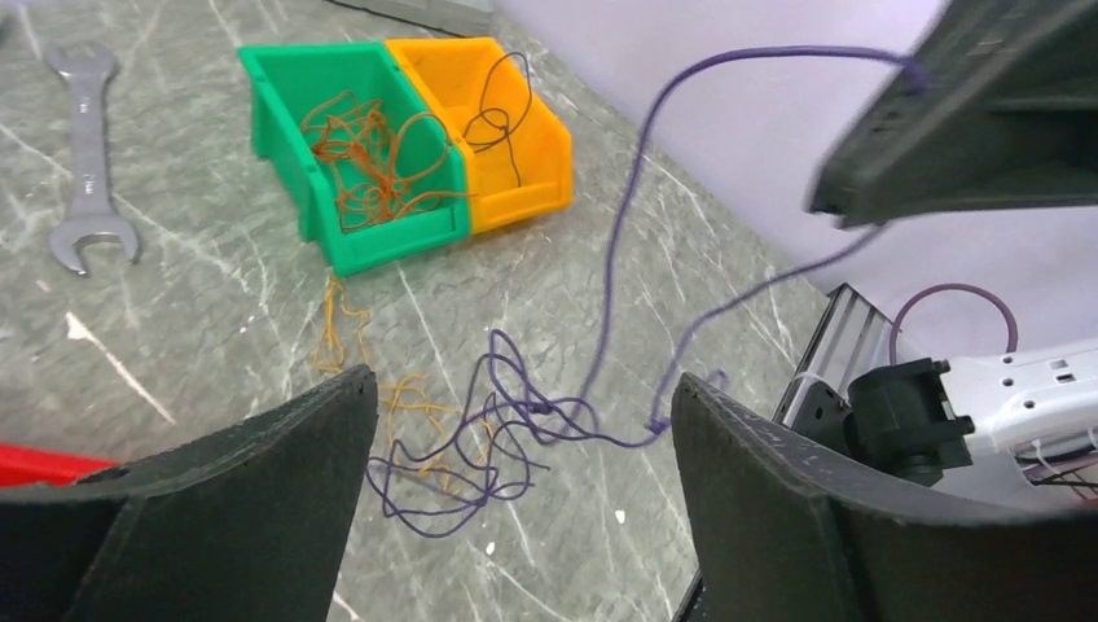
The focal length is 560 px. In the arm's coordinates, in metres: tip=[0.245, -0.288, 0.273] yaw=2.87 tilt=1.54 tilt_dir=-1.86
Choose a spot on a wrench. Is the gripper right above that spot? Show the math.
Wrench: pixel (93, 223)
Where the gripper would land: (375, 578)
Error right in the image ≈ -0.228 m
Error up in the image ≈ 0.197 m
Image right, in the arm's axes = (cos(yaw), sin(yaw)) = (cos(2.87), sin(2.87)) = (-0.963, 0.268)
Image up, in the arm's axes = (-sin(yaw), cos(yaw)) = (-0.268, -0.963)
Move = error right × image right + error up × image up = -0.228 × (-0.963, 0.268) + 0.197 × (-0.268, -0.963) = (0.167, -0.251) m
New position = tip + move = (0.245, -0.288) + (0.167, -0.251) = (0.412, -0.539) m
Distance to move = √(0.167² + (-0.251)²) = 0.301 m
Lined up (within 0.02 m)? 0.301 ≥ 0.02, so no
